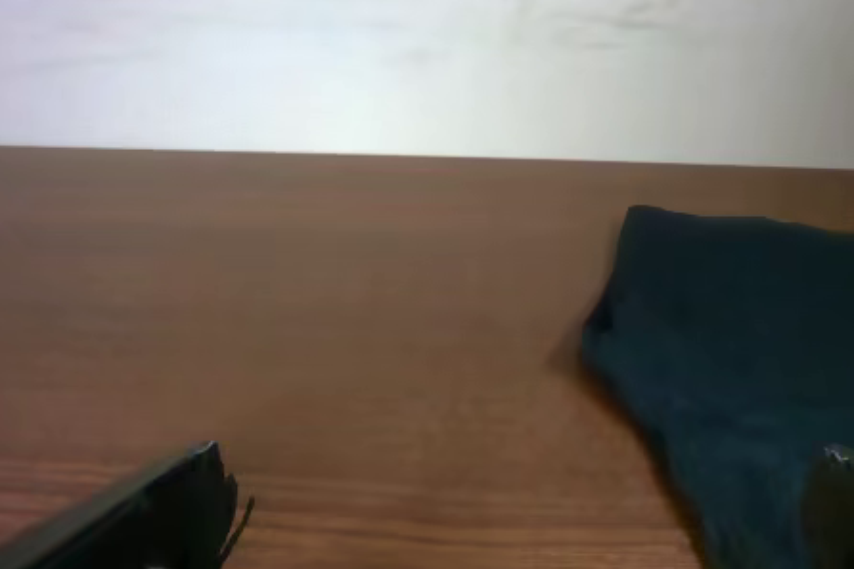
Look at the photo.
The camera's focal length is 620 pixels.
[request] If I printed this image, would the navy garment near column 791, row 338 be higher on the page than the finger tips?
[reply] Yes.
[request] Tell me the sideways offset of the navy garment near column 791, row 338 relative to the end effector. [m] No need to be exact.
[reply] 0.17 metres right.
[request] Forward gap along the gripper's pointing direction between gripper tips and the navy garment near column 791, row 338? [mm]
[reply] 250 millimetres.
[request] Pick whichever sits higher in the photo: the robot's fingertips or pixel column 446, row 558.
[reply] The robot's fingertips.
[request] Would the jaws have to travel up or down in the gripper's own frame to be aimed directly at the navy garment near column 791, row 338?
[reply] Down.
